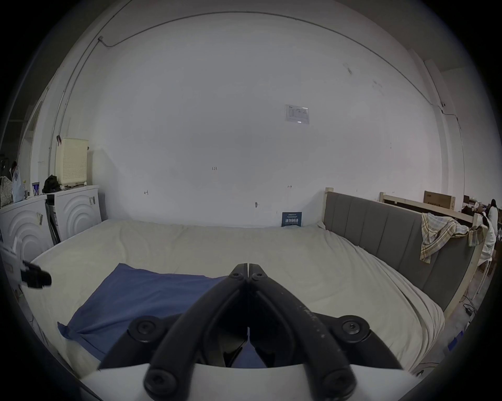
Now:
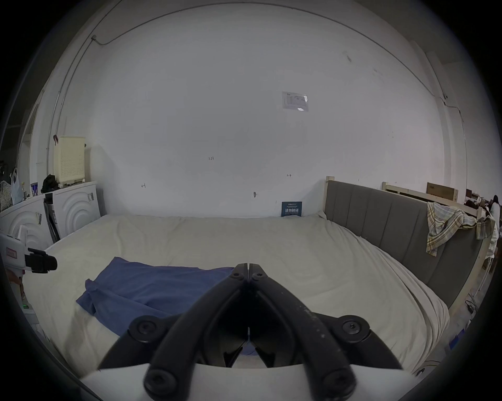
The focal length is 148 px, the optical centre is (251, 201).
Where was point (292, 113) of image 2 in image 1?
[293, 125]
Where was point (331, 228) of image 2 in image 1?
[330, 237]
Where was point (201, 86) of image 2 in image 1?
[206, 96]
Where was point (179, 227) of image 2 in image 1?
[182, 235]
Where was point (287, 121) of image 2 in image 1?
[289, 134]
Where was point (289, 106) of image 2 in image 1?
[291, 118]
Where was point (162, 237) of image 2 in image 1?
[166, 244]
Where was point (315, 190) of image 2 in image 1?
[315, 200]
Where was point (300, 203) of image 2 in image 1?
[299, 213]
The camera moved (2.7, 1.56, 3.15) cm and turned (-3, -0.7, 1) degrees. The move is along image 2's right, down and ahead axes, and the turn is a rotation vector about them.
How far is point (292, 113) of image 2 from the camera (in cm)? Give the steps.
In image 1: (293, 125)
Lens distortion: too large to triangulate
Depth ≈ 103.8 cm
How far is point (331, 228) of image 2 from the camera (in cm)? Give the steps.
In image 1: (330, 237)
Lens distortion: too large to triangulate
Depth ≈ 84.4 cm
